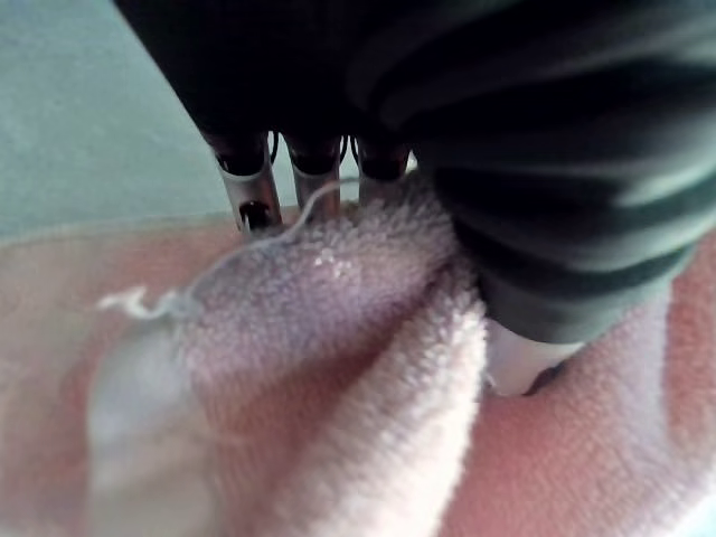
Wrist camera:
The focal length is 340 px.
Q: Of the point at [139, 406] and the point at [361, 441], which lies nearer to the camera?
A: the point at [361, 441]
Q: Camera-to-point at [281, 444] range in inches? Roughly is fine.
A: The camera is 4 inches from the point at [281, 444].
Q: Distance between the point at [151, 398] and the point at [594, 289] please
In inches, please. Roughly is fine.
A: Best guess: 5 inches.
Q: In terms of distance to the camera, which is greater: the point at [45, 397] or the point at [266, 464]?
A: The point at [45, 397] is further away.
